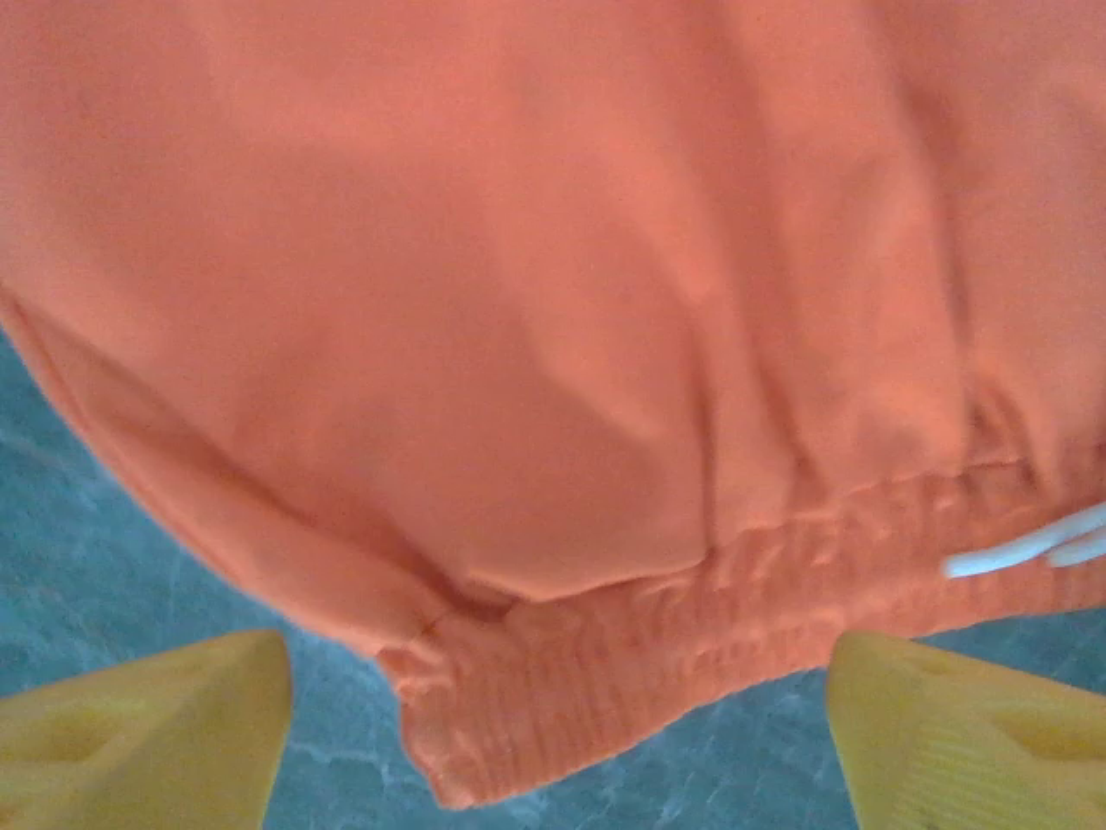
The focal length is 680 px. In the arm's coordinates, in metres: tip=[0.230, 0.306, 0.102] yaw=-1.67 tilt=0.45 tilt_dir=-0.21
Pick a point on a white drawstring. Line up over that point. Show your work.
White drawstring: at (1074, 540)
Going straight down, the gripper lands at: (547, 562)
Error right in the image ≈ 0.132 m
Error up in the image ≈ 0.001 m
Image right, in the arm's axes = (cos(yaw), sin(yaw)) = (cos(-1.67), sin(-1.67)) = (-0.099, -0.995)
Image up, in the arm's axes = (-sin(yaw), cos(yaw)) = (0.995, -0.099)
Move = error right · image right + error up · image up = 0.132 · (-0.099, -0.995) + 0.001 · (0.995, -0.099) = (-0.012, -0.131) m
New position = tip + move = (0.230, 0.306) + (-0.012, -0.131) = (0.218, 0.175) m
Distance to move = √((-0.012)² + (-0.131)²) = 0.132 m
Already lined up (within 0.02 m)? 0.132 ≥ 0.02, so no
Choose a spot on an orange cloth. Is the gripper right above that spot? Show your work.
Orange cloth: at (590, 353)
Going straight down, the gripper lands at: (547, 562)
Error right in the image ≈ 0.009 m
Error up in the image ≈ 0.047 m
Image right, in the arm's axes = (cos(yaw), sin(yaw)) = (cos(-1.67), sin(-1.67)) = (-0.099, -0.995)
Image up, in the arm's axes = (-sin(yaw), cos(yaw)) = (0.995, -0.099)
Move = error right · image right + error up · image up = 0.009 · (-0.099, -0.995) + 0.047 · (0.995, -0.099) = (0.046, -0.014) m
New position = tip + move = (0.230, 0.306) + (0.046, -0.014) = (0.276, 0.292) m
Distance to move = √(0.046² + (-0.014)²) = 0.048 m
Lined up (within 0.02 m)? 0.048 ≥ 0.02, so no
